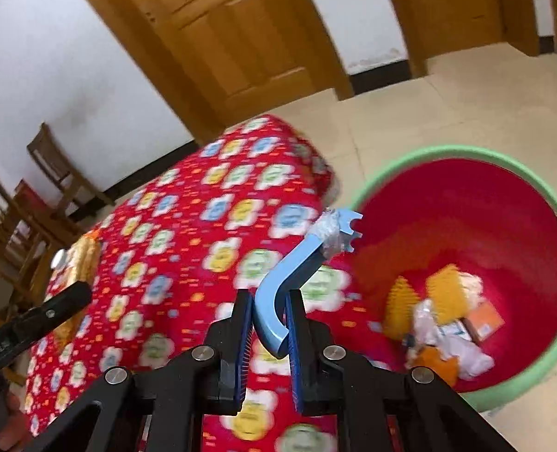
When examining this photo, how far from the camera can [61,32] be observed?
1.004 metres

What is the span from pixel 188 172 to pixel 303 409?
1.303 ft

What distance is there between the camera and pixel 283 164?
30.7 cm

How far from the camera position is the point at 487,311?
0.989 ft

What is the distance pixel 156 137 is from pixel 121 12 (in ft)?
2.816

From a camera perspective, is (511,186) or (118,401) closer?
(118,401)

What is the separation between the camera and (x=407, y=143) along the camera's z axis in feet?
3.399

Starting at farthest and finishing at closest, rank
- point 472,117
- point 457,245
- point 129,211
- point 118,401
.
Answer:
point 472,117 > point 129,211 > point 457,245 > point 118,401

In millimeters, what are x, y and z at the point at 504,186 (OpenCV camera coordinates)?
(231, -40, 223)

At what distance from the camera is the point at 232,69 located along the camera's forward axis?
4.956 ft

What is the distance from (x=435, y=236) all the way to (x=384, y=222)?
93mm

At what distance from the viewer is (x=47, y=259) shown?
112.5cm

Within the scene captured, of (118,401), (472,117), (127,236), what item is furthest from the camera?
(472,117)

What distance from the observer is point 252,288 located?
0.221 meters

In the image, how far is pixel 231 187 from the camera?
329 millimetres

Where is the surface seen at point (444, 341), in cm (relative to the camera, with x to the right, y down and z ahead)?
(23.5, 16.3, 33.2)

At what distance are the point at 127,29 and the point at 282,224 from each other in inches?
61.72

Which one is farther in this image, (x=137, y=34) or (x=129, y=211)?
(x=137, y=34)

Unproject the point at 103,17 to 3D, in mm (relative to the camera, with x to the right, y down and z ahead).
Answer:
(-923, -1116, 996)

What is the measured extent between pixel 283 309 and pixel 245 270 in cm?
12.1

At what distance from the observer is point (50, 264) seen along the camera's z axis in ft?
3.723

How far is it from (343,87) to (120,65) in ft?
4.152

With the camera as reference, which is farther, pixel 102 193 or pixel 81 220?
pixel 81 220
